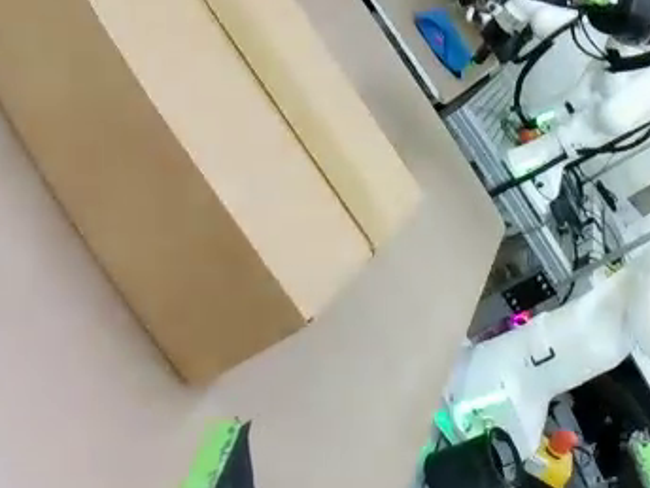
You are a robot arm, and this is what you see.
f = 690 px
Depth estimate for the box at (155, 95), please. 348 millimetres
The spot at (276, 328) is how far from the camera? 372 millimetres
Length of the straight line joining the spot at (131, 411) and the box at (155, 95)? 172 millimetres
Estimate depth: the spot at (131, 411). 370 millimetres
